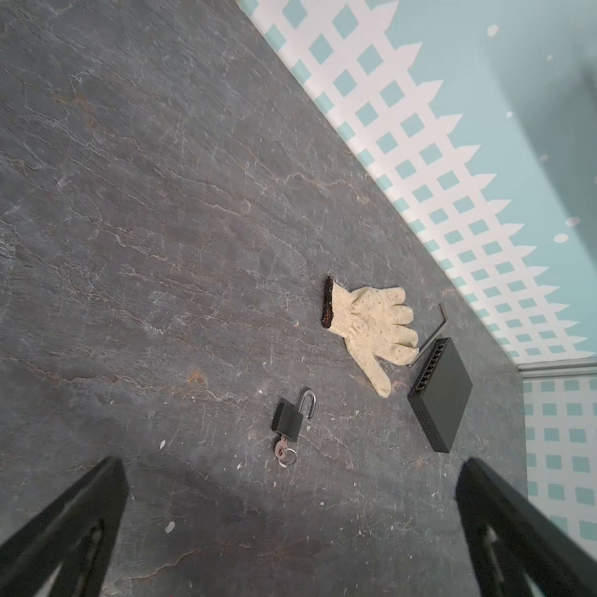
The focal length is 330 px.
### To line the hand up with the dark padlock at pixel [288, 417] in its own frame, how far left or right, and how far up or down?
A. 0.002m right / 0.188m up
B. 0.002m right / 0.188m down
B

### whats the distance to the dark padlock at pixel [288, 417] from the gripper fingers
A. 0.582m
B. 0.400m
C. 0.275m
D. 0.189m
C

